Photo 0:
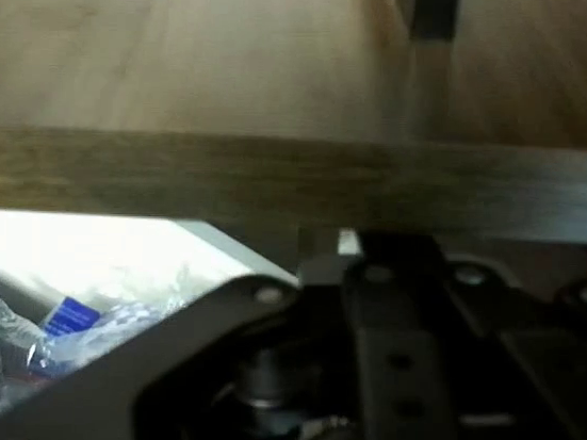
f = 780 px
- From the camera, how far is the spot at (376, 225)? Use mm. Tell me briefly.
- Maybe 145 mm.
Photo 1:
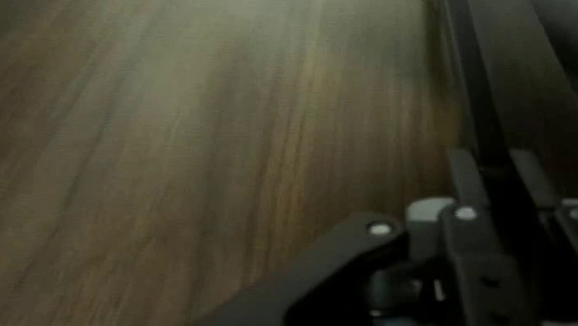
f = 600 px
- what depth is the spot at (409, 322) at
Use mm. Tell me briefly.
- I'd say 124 mm.
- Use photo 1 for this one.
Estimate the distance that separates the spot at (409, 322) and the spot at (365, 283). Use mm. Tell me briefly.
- Around 20 mm, point to point.
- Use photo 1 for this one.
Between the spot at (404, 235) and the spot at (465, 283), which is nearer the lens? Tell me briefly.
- The spot at (465, 283) is closest.
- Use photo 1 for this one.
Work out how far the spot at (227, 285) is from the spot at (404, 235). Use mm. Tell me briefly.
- Around 71 mm, point to point.
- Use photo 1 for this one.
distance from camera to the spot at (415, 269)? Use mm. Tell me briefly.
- It's 119 mm away.
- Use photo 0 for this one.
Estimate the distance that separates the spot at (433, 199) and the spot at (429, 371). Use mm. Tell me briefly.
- Somewhere around 44 mm.
